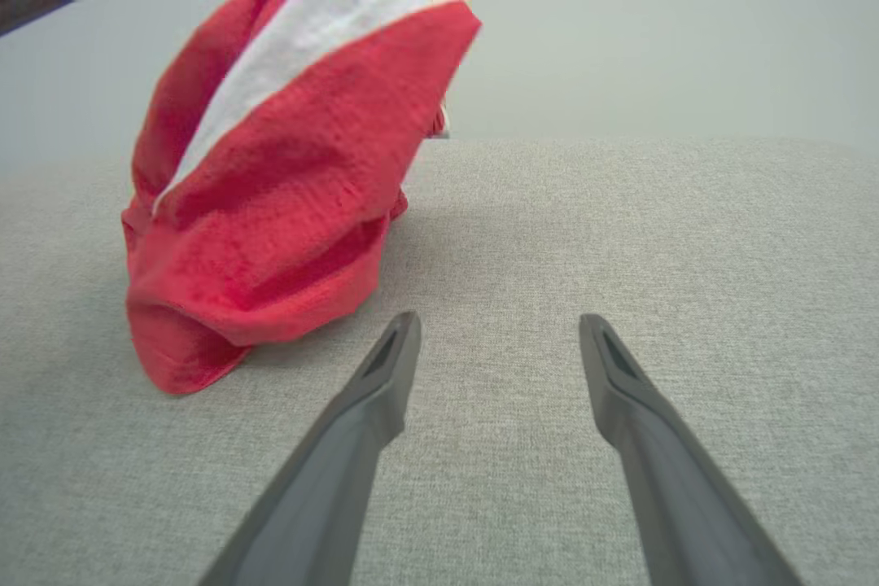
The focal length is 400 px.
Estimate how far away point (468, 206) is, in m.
0.28
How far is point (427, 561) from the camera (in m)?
0.14
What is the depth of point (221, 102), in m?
0.15
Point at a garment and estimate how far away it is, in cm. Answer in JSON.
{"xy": [290, 188], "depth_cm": 15.8}
